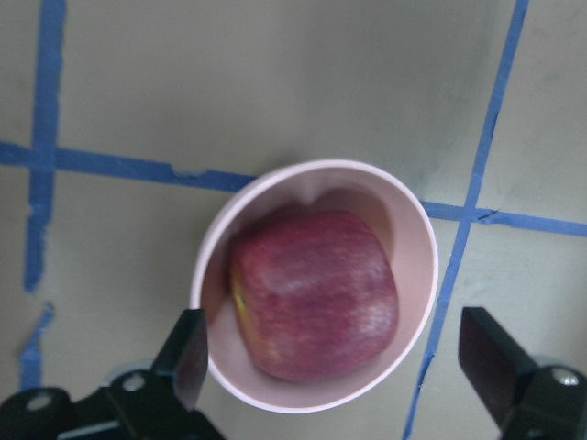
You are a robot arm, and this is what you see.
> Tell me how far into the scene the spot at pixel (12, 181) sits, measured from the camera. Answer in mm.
About 185mm
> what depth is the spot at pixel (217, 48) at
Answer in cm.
About 20.1cm
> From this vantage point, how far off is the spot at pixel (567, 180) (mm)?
About 308mm
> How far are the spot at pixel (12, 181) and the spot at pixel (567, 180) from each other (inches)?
About 13.4in
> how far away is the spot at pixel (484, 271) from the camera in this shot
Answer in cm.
About 30.1cm
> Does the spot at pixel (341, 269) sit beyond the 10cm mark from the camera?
Yes
